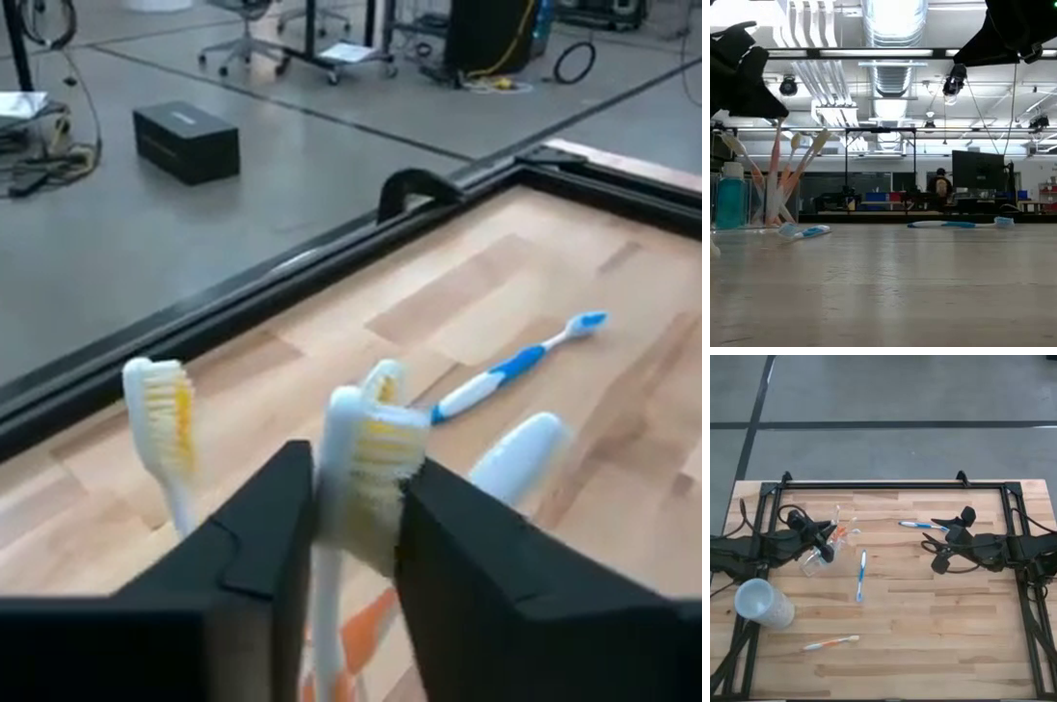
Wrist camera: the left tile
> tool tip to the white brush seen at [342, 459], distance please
approximately 1.0 centimeters
